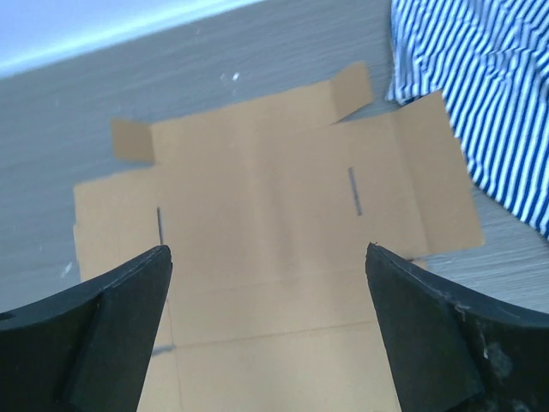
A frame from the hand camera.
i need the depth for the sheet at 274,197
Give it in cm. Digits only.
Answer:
42.3
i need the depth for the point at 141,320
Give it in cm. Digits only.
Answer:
11.7
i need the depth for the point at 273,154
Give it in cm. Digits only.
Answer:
43.2
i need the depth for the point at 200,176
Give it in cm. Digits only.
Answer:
44.5
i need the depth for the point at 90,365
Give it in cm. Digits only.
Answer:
8.4
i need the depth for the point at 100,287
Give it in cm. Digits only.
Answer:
9.5
